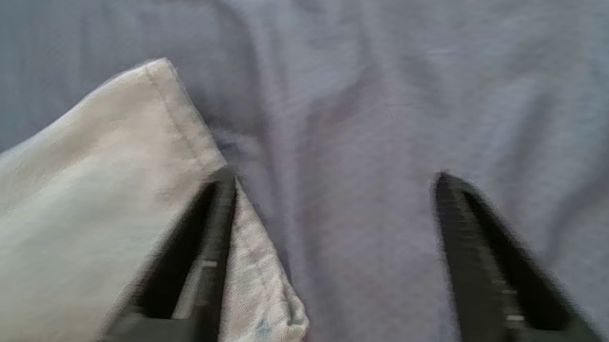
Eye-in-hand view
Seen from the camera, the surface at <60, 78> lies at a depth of 37cm.
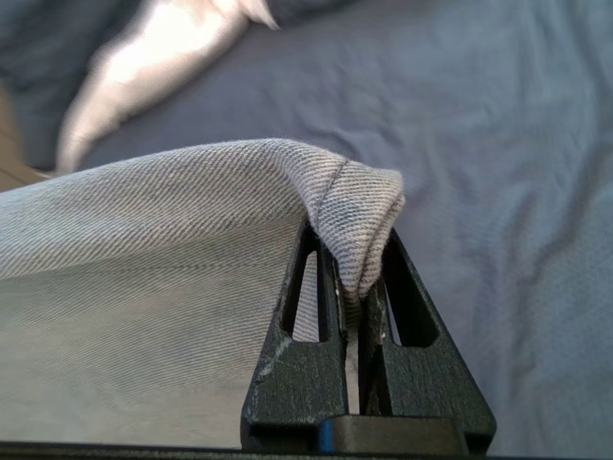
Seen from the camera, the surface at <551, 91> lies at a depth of 45cm.
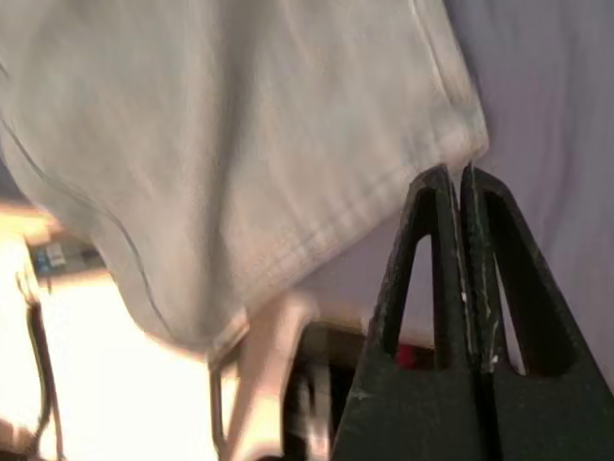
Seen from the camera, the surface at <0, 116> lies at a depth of 41cm.
